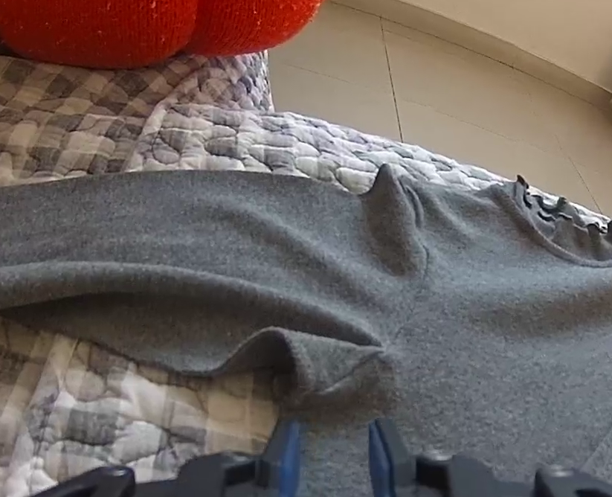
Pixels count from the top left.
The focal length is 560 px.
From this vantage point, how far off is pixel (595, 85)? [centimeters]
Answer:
Approximately 209.1cm.
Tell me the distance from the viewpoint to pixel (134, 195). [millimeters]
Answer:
That's 243mm.
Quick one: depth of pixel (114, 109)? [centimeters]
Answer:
32.9cm from the camera.
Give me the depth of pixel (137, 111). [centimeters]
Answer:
I'd estimate 33.9cm.
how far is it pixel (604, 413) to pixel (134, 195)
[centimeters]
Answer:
That's roughly 23.8cm.
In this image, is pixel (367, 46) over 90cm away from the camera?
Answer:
yes
